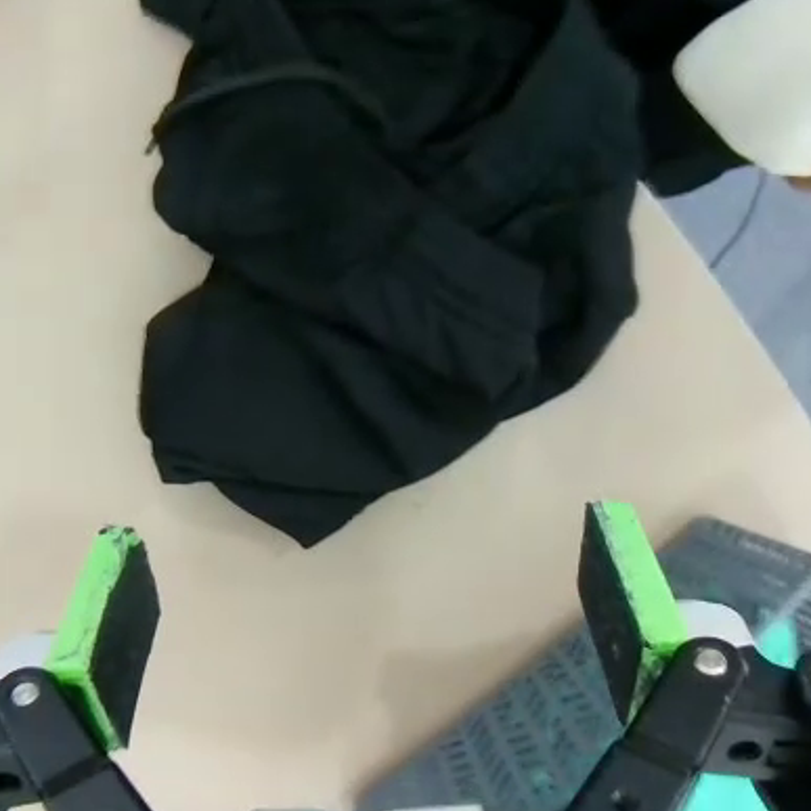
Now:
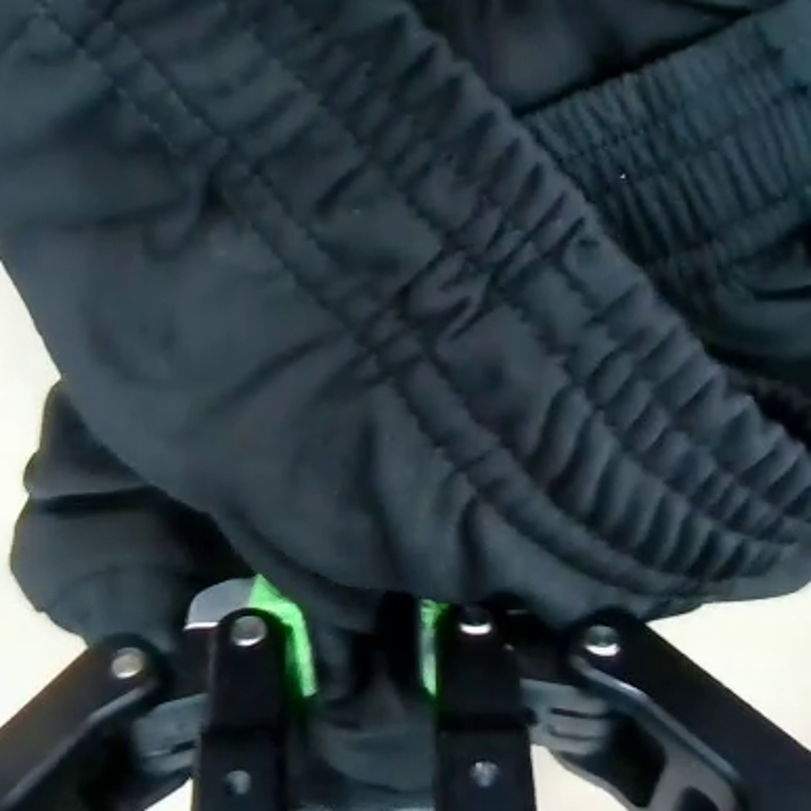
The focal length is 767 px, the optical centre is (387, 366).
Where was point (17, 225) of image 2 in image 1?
[202, 214]
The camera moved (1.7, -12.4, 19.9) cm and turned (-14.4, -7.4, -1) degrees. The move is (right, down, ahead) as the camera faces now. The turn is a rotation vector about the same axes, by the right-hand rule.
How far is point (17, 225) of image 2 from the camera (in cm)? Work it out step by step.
Same point in image 1: (202, 214)
Lens distortion: too large to triangulate
Depth by eye ≈ 10.2 cm
